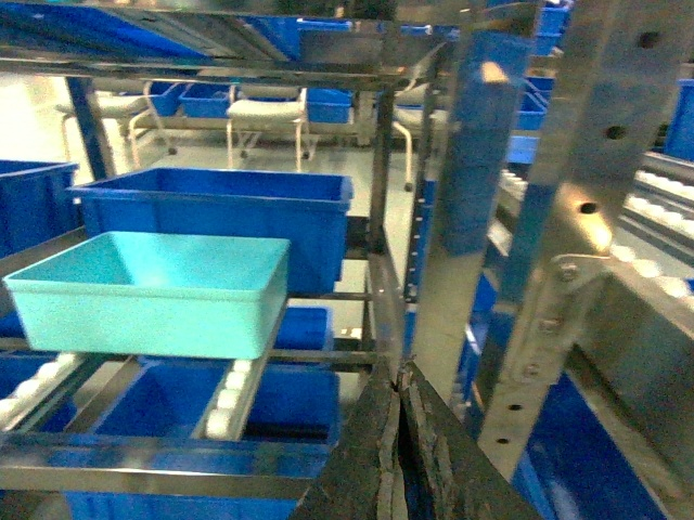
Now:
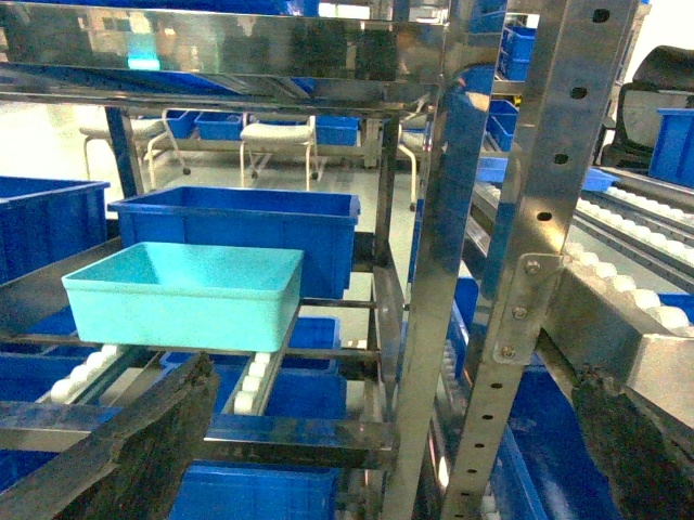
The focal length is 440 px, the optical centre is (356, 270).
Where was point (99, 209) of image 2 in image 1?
[66, 194]
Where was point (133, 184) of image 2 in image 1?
[103, 166]
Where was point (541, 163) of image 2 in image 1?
[588, 138]
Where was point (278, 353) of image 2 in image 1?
[260, 359]
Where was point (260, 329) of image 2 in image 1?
[239, 334]
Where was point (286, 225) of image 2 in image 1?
[270, 212]
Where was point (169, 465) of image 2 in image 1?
on the gripper
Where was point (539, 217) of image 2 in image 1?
[580, 209]
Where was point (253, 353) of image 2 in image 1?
[231, 360]
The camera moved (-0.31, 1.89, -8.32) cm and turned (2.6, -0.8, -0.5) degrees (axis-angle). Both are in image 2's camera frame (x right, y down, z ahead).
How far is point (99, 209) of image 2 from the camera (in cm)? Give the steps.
In image 1: (66, 194)
Lens distortion: small
With the camera's turn undone = (66, 194) rotated by (-2.6, 0.8, 0.5) degrees = (77, 213)
Shift in x = 77 - 99 = -22 px
Pixels from centre = 77 - 356 = -279 px
Depth = (focal length * move right - pixels from centre * move ahead) / shift = (440 * (-0.31) - (-279) * (-8.32)) / (-22) = (-136.4 - 2321.28) / (-22) = -2457.68 / (-22) = 111.7 cm
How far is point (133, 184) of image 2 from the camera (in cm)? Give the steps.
In image 1: (103, 166)
Lens distortion: small
With the camera's turn undone = (103, 166) rotated by (-2.6, 0.8, 0.5) degrees = (114, 185)
Shift in x = 114 - 133 = -19 px
Pixels from centre = 114 - 356 = -242 px
Depth = (focal length * move right - pixels from centre * move ahead) / shift = (440 * (-0.31) - (-242) * (-8.32)) / (-19) = (-136.4 - 2013.44) / (-19) = -2149.84 / (-19) = 113.1 cm
